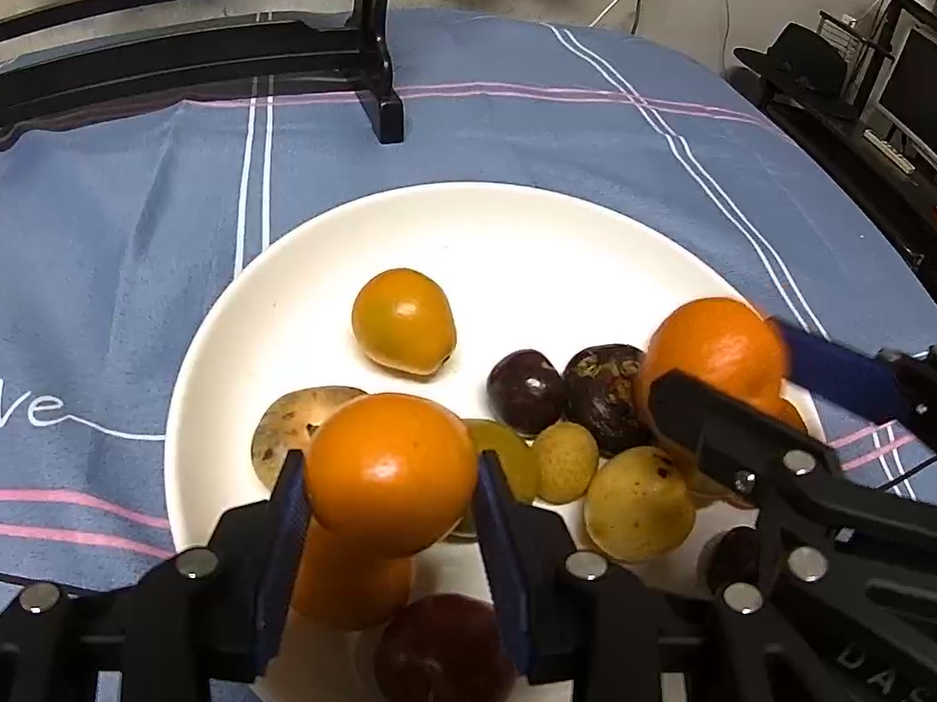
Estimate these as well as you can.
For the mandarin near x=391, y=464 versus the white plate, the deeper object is the white plate.
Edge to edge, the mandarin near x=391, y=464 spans 35 mm.
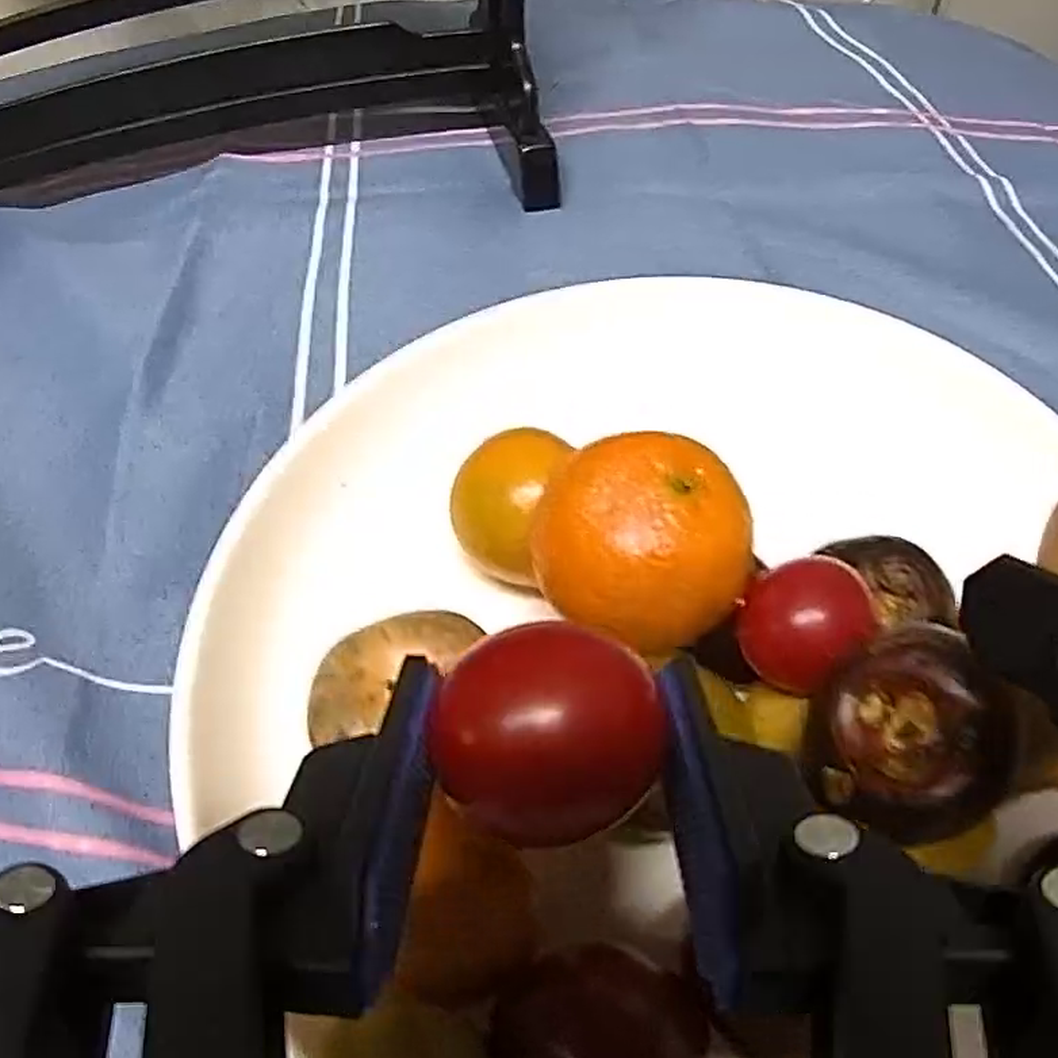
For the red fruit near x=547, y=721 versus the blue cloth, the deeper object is the blue cloth.
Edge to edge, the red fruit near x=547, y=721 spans 30 mm.
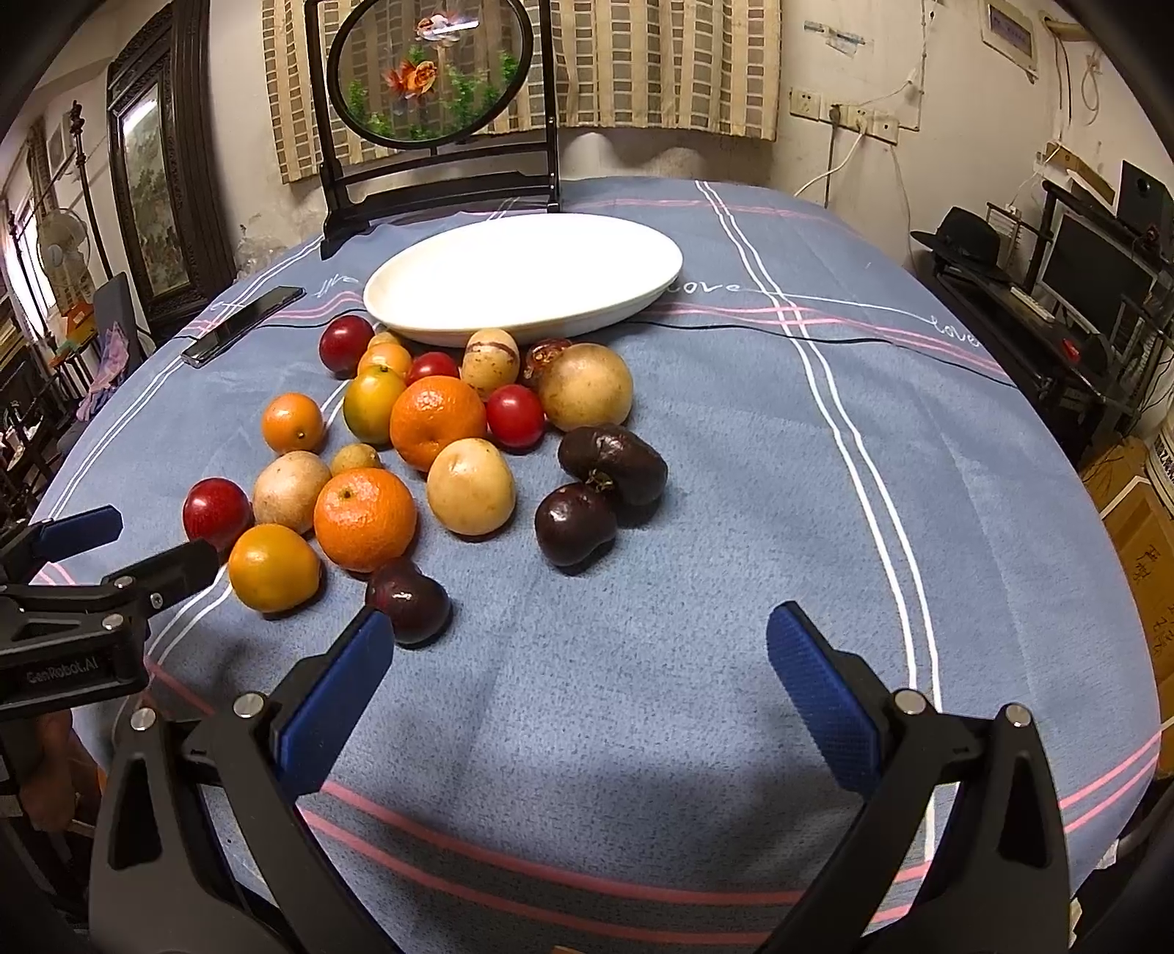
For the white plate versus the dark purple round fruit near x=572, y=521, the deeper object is the white plate.
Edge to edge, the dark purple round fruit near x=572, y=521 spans 29 mm.
